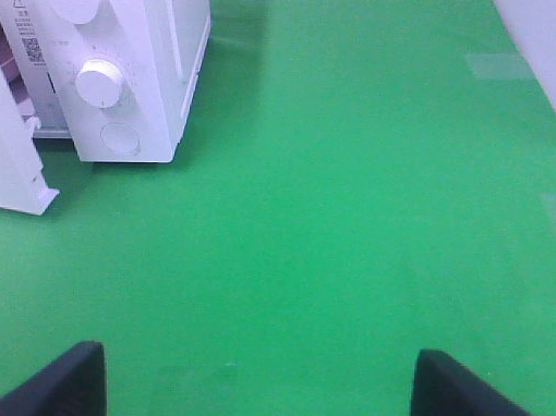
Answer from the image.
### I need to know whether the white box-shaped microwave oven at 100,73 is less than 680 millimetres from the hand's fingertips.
yes

